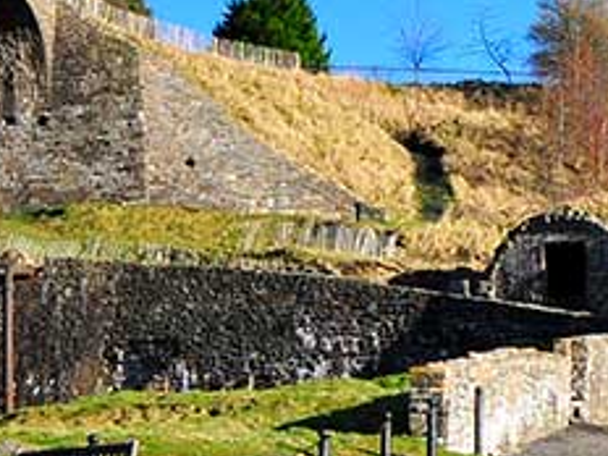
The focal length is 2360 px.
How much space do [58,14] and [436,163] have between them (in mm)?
20098

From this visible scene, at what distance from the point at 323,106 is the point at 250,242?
19.8 m

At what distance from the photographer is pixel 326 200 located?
60.2m

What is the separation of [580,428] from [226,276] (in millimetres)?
9609

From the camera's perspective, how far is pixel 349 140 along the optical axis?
229ft

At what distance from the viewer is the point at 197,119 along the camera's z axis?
58.4 metres

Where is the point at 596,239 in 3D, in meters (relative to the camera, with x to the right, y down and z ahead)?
(5.56, 0.25, 45.68)

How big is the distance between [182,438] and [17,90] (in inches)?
1229

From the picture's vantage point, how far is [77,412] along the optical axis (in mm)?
35790

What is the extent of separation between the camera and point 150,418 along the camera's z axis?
3398cm

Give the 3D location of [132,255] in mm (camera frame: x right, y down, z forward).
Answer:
(-2992, 492, 44885)

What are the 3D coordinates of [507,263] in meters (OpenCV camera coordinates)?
(3.97, 0.71, 47.13)

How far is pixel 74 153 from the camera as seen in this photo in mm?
56880

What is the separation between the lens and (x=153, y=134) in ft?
185

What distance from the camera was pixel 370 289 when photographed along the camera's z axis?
41.4 meters

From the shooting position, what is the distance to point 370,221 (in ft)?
188
